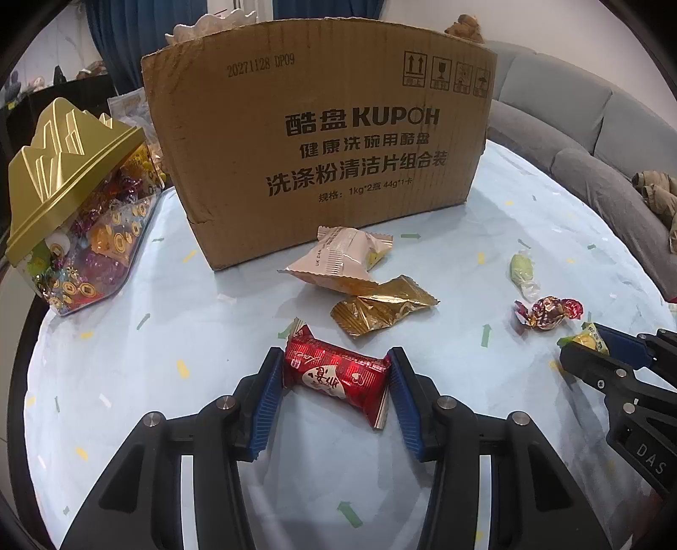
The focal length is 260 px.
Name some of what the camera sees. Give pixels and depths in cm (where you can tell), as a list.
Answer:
- gold-lidded jar (76,207)
- red candy (337,377): 10.2 cm
- box (322,140): 12.9 cm

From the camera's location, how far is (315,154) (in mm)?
135

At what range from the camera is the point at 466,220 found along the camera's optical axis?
203 mm

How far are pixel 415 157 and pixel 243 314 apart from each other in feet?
0.508

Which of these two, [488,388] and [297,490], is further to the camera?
[488,388]

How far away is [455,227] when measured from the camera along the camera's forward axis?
0.643ft

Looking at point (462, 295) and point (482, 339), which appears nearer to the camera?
point (482, 339)

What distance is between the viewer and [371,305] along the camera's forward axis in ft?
0.456

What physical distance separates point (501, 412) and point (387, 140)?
17.1cm

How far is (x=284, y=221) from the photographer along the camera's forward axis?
0.162m

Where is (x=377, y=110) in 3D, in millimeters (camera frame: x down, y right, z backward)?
(-103, 25, -125)

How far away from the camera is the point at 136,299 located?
0.521 ft

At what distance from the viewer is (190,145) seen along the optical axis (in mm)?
102

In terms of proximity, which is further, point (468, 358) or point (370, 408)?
point (468, 358)

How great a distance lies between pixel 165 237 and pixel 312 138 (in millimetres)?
172

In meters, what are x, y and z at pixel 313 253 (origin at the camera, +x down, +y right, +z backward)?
(-0.018, -0.012, -0.137)

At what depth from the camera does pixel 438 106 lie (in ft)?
0.433

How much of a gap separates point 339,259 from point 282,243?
0.062 metres
